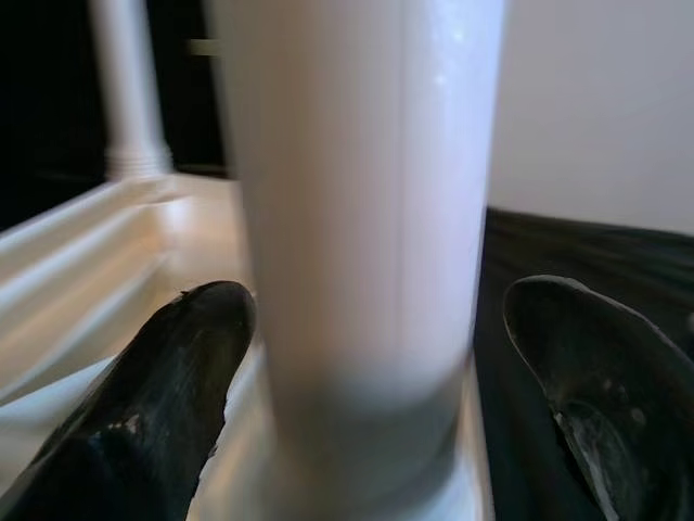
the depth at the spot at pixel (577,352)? Maybe 0.074 meters.
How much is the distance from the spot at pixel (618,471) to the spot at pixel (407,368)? Looks like 0.034 meters.
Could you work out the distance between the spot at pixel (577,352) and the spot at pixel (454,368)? About 0.022 meters.
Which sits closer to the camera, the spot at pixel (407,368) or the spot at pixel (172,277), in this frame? The spot at pixel (407,368), it seems.
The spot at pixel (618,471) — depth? Close to 0.064 meters.
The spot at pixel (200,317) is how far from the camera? That's 0.070 meters.
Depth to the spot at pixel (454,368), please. Estimated at 0.071 meters.
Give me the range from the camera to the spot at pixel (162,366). 0.066 meters from the camera.
